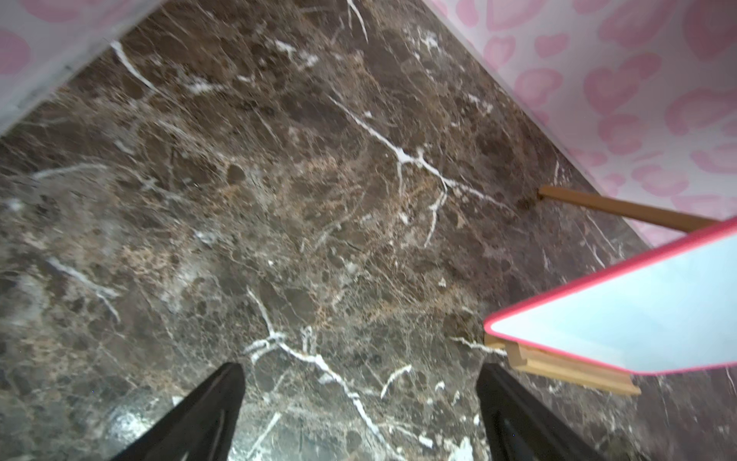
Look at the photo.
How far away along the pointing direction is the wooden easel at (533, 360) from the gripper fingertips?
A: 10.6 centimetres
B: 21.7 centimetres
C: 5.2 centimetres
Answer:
A
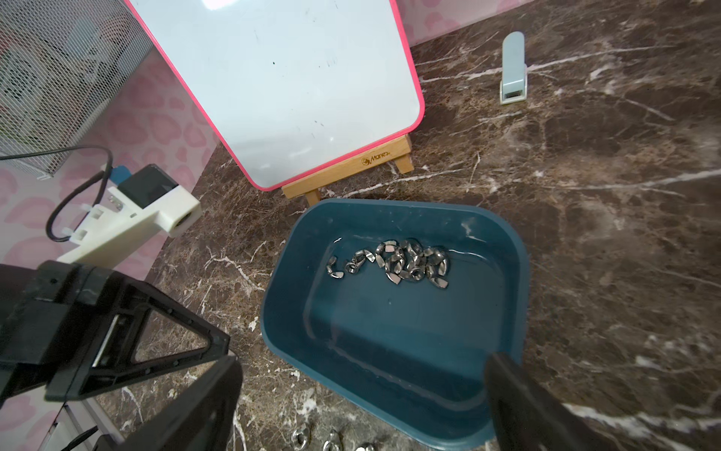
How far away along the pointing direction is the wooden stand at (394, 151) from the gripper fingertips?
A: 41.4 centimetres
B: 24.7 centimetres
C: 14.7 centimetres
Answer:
B
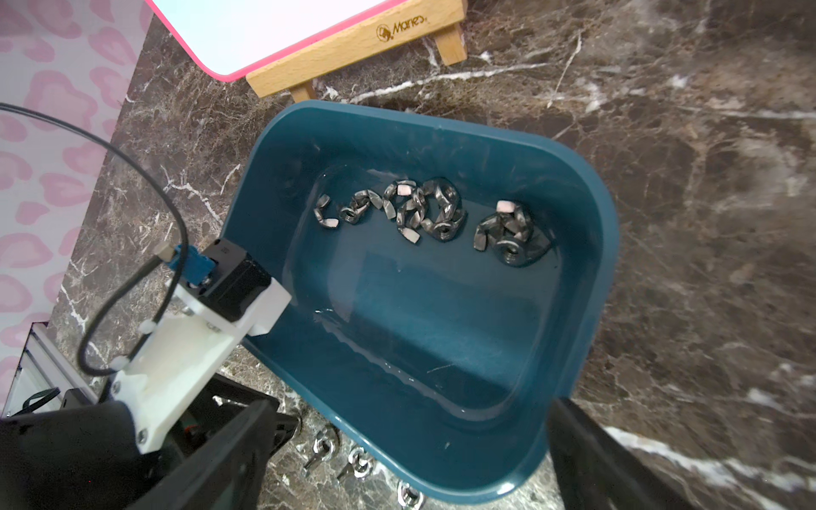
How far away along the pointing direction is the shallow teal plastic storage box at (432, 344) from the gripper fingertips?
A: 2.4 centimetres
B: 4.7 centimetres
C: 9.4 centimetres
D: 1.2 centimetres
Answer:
C
